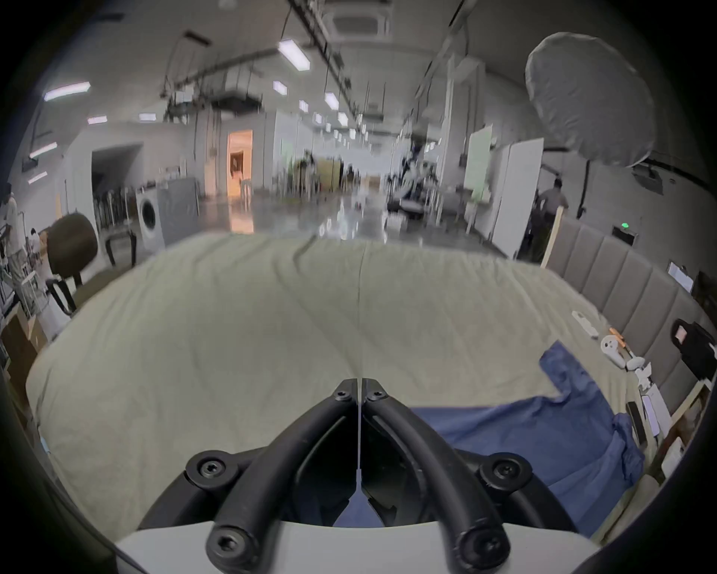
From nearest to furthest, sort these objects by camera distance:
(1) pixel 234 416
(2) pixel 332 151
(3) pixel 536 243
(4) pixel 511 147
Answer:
(1) pixel 234 416, (4) pixel 511 147, (3) pixel 536 243, (2) pixel 332 151

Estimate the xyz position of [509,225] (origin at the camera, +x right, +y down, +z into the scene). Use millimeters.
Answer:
(2207, -914, 2531)

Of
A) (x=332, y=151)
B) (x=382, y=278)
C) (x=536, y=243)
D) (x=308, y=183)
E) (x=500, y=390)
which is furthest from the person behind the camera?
(x=332, y=151)

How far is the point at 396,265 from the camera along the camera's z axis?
2.326ft

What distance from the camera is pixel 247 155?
5.511 m

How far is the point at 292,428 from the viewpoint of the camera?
0.063 m

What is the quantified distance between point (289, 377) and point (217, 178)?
8.188m

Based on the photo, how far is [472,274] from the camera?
2.331ft

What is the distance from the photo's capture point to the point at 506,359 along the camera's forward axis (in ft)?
1.164

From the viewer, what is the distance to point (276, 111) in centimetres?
484.3

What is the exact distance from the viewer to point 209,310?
1.307ft

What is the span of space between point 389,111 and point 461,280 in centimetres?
774.0

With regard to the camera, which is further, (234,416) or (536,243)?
(536,243)

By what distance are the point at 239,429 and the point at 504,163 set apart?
4.136 m

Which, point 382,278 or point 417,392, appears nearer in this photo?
point 417,392

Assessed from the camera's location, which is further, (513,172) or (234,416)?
(513,172)

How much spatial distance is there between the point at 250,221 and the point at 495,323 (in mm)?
3778

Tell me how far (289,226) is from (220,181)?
17.394ft

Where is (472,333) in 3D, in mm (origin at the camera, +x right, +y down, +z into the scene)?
(253, 101, 423)

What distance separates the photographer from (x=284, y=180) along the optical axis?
592.3 cm

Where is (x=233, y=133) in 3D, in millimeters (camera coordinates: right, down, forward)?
(-4217, -5179, 5075)

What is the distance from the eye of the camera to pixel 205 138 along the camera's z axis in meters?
4.508

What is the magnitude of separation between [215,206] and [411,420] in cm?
608.0
